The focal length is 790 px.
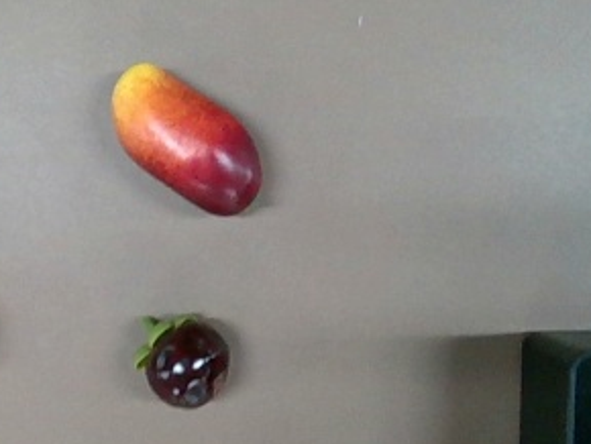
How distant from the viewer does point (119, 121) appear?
52.4 centimetres

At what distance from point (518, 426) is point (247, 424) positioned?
19.7 cm

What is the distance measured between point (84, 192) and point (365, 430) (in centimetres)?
27.1

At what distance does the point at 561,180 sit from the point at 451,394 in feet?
0.561

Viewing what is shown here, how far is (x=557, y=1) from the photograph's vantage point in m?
0.586

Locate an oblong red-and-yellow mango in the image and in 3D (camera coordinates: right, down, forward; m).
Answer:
[188,139], at (-0.070, -0.054, 0.512)

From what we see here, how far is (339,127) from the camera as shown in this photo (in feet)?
1.893

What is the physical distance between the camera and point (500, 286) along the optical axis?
59.2 centimetres

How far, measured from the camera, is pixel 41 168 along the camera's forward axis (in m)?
0.559

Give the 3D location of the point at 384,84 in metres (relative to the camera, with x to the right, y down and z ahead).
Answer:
(0.060, -0.097, 0.578)

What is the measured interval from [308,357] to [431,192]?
0.147 metres

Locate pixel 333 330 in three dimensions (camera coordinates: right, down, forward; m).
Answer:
(0.026, 0.080, 0.584)

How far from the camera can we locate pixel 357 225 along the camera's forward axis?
1.908 ft

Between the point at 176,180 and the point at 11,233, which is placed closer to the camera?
the point at 176,180

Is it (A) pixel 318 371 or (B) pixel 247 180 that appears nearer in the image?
(B) pixel 247 180

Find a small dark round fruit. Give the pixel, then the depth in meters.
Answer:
(186, 361), 0.526 meters

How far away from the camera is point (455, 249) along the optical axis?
58.8cm

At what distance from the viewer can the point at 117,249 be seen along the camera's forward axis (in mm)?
567
